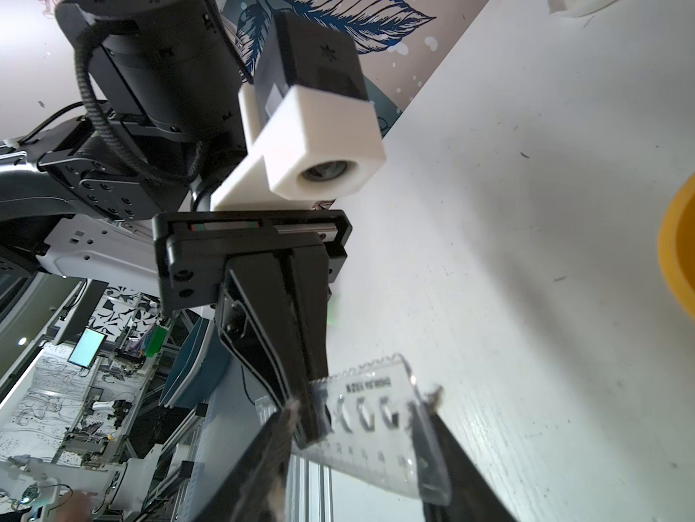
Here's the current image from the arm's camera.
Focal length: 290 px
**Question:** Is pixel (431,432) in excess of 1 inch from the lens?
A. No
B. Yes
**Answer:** B. Yes

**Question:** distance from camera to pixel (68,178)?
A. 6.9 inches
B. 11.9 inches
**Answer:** A. 6.9 inches

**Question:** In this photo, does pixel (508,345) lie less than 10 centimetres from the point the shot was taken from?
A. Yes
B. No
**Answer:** B. No

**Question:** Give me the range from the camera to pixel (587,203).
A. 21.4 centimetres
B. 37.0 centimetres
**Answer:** A. 21.4 centimetres

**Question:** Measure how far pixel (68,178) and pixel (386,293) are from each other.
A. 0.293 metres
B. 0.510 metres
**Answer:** A. 0.293 metres

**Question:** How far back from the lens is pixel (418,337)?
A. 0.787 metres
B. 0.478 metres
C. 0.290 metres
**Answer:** C. 0.290 metres

